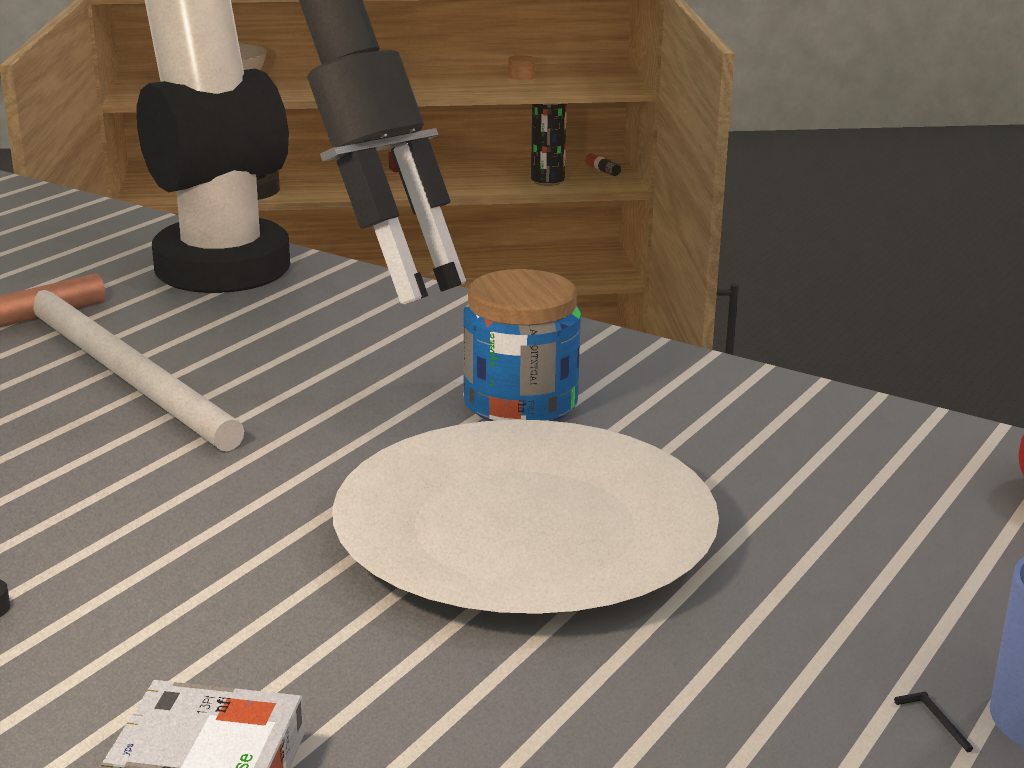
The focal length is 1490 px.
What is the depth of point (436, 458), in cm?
105.6
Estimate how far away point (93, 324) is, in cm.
123.5
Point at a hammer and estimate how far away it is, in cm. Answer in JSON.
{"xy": [118, 354], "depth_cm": 118.6}
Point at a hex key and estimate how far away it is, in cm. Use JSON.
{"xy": [937, 713], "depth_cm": 81.3}
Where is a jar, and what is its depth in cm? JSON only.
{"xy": [521, 346], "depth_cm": 109.5}
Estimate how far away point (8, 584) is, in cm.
92.4
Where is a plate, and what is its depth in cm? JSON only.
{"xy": [525, 516], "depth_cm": 100.0}
